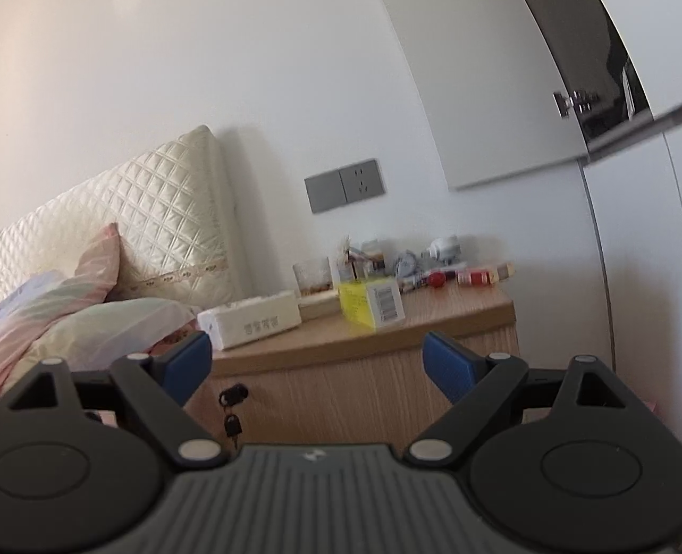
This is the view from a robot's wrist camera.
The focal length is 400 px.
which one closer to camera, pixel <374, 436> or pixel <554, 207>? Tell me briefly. Looks like pixel <374, 436>.
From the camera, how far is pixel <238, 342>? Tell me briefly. 55.1 centimetres from the camera.
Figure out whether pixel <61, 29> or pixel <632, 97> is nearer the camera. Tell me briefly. That would be pixel <632, 97>.
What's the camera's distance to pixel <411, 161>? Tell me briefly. The camera is 86.4 centimetres from pixel <411, 161>.
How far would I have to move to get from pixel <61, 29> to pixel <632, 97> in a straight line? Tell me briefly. approx 183.3 centimetres
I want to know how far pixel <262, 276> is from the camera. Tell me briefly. Depth: 96.6 centimetres.
